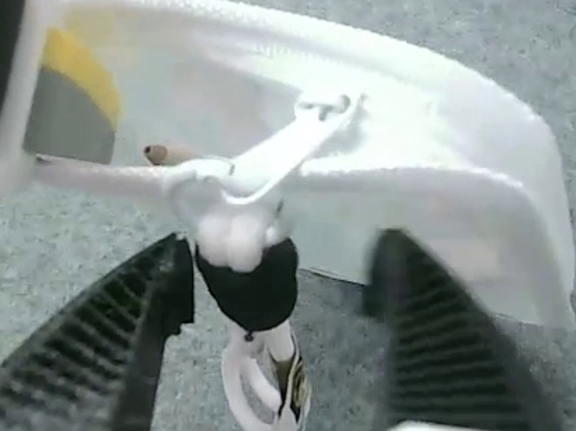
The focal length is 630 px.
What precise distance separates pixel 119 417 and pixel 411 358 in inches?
1.75

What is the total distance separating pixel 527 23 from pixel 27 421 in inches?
14.74

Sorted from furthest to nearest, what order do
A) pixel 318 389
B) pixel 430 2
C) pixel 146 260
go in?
pixel 430 2, pixel 318 389, pixel 146 260

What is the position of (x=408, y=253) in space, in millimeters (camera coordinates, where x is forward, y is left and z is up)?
(131, -24, -8)

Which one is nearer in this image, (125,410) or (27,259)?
(125,410)

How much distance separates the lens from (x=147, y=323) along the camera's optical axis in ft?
0.362

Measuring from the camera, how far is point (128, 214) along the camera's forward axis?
0.333 metres

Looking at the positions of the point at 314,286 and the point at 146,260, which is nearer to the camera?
the point at 146,260

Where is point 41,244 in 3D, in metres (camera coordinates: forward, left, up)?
(0.328, 0.130, -0.015)

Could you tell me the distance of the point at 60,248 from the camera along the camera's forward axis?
32.6 centimetres

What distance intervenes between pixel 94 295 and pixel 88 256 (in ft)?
0.728

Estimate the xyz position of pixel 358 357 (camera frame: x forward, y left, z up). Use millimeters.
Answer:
(294, -31, -64)

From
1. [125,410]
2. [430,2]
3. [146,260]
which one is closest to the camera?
[125,410]

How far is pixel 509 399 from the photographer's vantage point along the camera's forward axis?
0.308 feet

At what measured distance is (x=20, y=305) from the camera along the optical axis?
1.024 feet

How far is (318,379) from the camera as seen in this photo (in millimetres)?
290

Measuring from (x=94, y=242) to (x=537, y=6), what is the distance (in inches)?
11.59

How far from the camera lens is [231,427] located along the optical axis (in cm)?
28.2

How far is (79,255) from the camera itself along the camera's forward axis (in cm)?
32.4

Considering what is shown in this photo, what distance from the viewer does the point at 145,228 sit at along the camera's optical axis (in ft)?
1.080

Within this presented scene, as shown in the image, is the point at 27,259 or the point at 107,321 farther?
the point at 27,259

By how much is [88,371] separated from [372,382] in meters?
0.210
